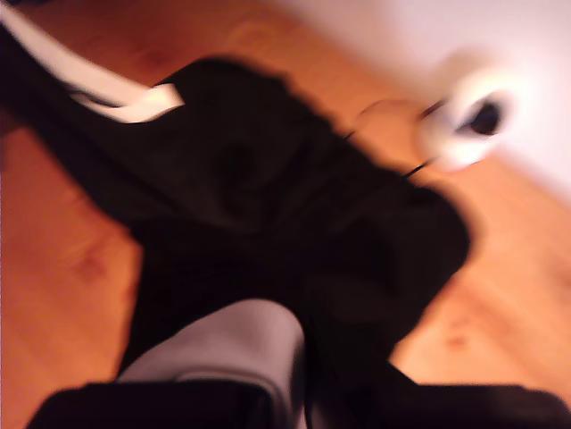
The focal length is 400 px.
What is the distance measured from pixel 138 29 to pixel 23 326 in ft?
1.371

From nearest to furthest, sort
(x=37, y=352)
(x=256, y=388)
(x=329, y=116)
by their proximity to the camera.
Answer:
1. (x=256, y=388)
2. (x=37, y=352)
3. (x=329, y=116)

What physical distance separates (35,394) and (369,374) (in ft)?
1.361

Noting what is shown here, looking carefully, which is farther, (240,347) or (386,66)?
(386,66)

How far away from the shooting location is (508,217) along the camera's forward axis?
49.5cm

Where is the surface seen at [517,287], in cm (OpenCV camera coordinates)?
(25.4, 8.2, 45.8)

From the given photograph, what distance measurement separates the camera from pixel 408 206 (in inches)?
17.93

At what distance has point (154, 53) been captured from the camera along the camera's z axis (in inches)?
22.29

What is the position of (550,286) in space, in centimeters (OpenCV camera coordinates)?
(29.3, 8.1, 46.1)

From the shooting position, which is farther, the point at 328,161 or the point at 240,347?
the point at 328,161

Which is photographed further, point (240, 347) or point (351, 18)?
point (351, 18)

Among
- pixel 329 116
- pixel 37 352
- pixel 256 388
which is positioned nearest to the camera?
pixel 256 388

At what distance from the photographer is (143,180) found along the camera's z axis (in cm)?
44.1

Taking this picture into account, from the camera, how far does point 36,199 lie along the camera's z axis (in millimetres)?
460

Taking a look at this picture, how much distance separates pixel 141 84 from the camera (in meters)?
0.541

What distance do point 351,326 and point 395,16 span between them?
15.91 inches

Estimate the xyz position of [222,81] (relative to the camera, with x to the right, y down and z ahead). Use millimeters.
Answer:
(-89, -173, 530)

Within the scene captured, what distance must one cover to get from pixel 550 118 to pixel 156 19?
0.542 metres

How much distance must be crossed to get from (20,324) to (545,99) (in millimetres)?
615

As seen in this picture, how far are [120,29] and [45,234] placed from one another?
0.316 meters

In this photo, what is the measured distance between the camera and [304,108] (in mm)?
532

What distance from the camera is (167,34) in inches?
22.95

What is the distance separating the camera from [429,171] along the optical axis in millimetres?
516
